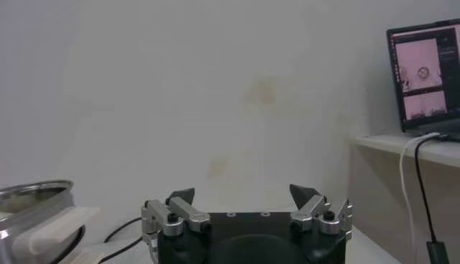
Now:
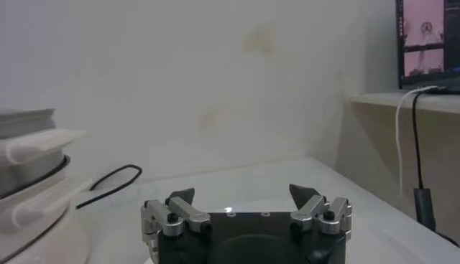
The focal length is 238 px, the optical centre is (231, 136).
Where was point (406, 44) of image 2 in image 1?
[404, 89]
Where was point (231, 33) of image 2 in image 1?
[234, 88]
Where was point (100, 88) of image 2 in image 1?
[115, 145]
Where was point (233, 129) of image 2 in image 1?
[241, 177]
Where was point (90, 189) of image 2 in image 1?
[104, 241]
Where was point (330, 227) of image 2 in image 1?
on the gripper
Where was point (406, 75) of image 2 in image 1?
[408, 119]
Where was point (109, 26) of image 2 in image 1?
[123, 90]
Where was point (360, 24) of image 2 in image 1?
[358, 70]
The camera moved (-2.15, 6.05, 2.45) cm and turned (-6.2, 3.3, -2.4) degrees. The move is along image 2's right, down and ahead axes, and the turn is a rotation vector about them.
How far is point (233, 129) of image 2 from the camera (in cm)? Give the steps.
Match in image 1: (241, 177)
Lens distortion: small
With the camera's turn undone = (241, 177) rotated by (6.2, -3.3, 2.4) degrees = (226, 151)
Disparity in y = 151 - 129 = 22 px
Pixels from centre = 151 - 136 = 15 px
Depth = (focal length * move down - pixels from centre * move ahead) / disparity = (238 * 6.05 - 15 * 2.45) / 22 = (1439.9 - 36.75) / 22 = 1403.15 / 22 = 63.8 cm
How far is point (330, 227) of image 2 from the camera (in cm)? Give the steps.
Match in image 1: it moves with the camera, so can't triangulate
Depth: about 14.3 cm
